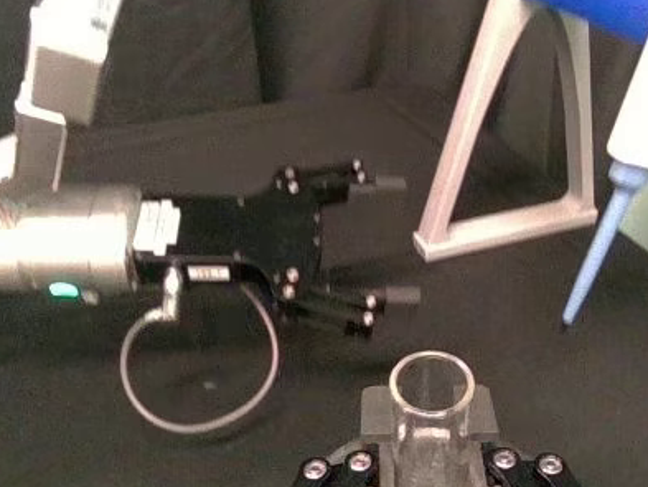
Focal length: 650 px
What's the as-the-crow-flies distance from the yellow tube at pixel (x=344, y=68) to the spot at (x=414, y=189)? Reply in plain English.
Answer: I can't answer that: there isn't a yellow tube in the photo.
I need to know: is the test tube over 0.1 m from the camera? Write 1 for yes and 0 for no.
Answer: 1
Need the farther of the spot at (x=431, y=179) and the spot at (x=117, y=198) from the camera. Reply in plain English.
Answer: It's the spot at (x=431, y=179).
